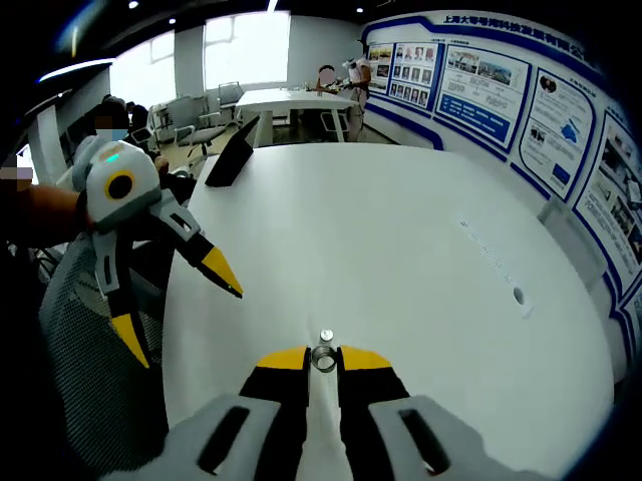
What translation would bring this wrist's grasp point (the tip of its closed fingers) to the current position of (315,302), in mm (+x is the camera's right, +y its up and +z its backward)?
(-16, -8, -136)

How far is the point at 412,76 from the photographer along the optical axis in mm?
2084

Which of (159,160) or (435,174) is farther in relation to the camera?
(159,160)

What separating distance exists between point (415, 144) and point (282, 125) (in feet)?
7.342

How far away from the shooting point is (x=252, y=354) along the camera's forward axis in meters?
0.206

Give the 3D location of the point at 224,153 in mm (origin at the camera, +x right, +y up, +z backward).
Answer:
(-218, 201, -389)

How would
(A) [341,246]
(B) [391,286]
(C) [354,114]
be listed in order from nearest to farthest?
(B) [391,286] < (A) [341,246] < (C) [354,114]

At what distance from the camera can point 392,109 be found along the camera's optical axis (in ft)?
9.098

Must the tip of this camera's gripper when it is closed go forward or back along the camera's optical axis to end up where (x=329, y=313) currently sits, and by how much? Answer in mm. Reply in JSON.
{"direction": "forward", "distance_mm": 127}

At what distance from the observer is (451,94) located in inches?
65.10

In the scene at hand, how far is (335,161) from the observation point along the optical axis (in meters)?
0.560

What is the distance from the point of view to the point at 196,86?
2.594 m

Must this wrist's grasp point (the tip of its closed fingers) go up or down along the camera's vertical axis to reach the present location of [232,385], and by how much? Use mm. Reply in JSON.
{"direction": "down", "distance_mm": 88}

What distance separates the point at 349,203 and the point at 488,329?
1.132 ft

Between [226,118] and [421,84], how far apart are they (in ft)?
11.213

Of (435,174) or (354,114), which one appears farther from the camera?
(354,114)

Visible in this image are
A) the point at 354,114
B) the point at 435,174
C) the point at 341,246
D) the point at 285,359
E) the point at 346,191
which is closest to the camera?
the point at 285,359

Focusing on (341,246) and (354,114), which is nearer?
(341,246)

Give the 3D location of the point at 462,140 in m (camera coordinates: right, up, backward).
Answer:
(1.561, 1.200, -1.795)

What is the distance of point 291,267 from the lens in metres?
0.297

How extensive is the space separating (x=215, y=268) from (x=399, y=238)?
29.8cm

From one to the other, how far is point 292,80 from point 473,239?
4.214 metres

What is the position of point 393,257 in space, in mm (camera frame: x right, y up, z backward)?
(110, -17, -326)

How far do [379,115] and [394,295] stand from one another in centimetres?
381.1

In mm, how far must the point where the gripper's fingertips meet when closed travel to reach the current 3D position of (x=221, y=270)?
112

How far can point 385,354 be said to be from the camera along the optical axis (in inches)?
8.58

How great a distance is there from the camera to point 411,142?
8.593 feet
